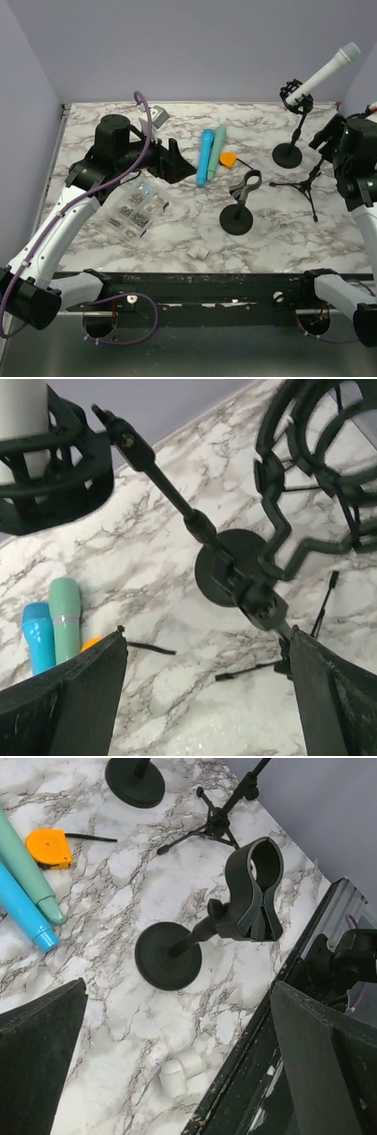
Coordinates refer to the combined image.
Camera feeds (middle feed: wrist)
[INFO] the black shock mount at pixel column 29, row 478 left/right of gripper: left
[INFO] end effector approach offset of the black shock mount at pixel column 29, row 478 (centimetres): 8.6
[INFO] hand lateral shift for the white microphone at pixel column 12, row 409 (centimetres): left 10.1
